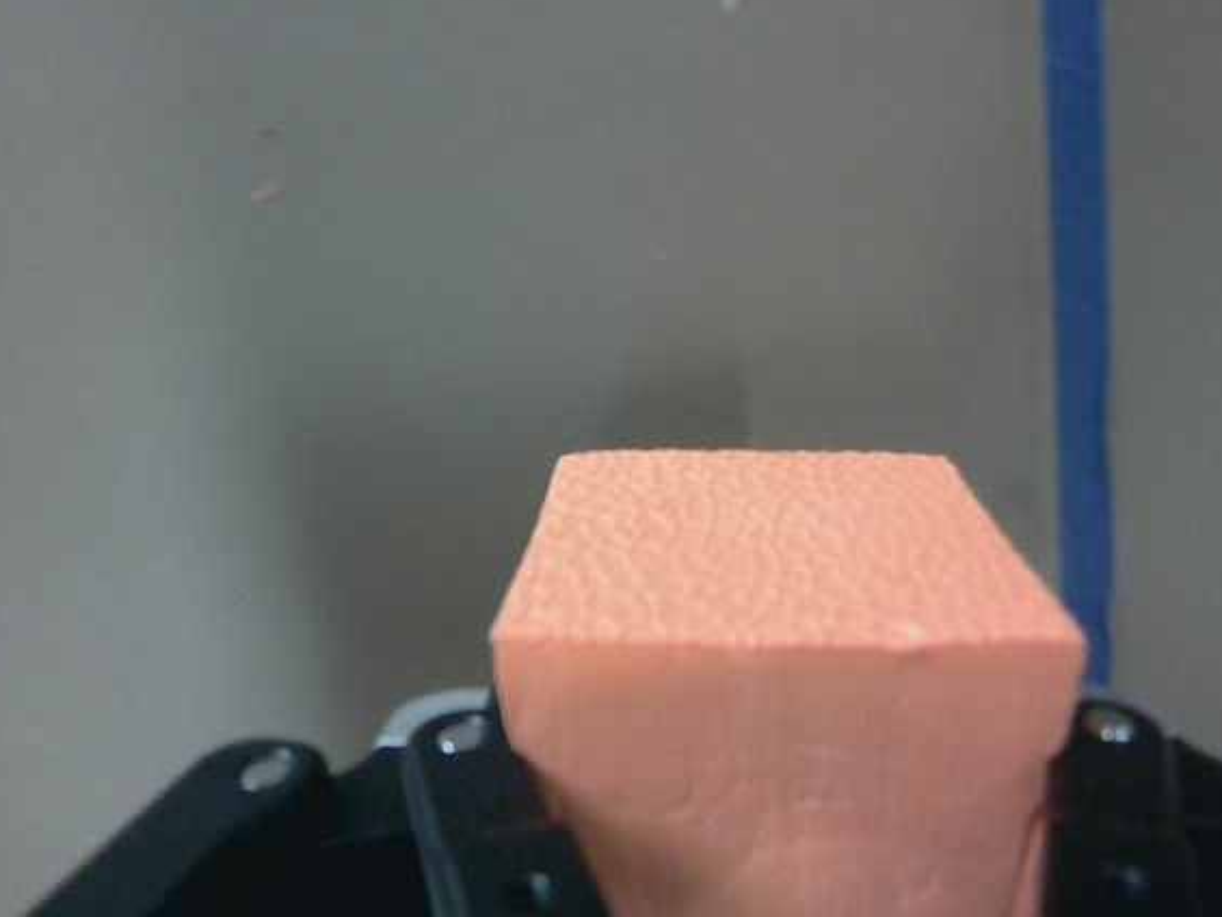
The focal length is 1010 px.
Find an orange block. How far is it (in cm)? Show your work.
Position in the image: (788, 673)
Edge pixels: (498, 683), (1076, 683)
Size in the image = 1076 - 498 = 578 px
Real size ≈ 5.7 cm
Depth = focal length * real size / size in the image = 1010 * 5.7 / 578 = 10.0 cm
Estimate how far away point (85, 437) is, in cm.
17.3
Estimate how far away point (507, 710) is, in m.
0.102
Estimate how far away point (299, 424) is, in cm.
17.2
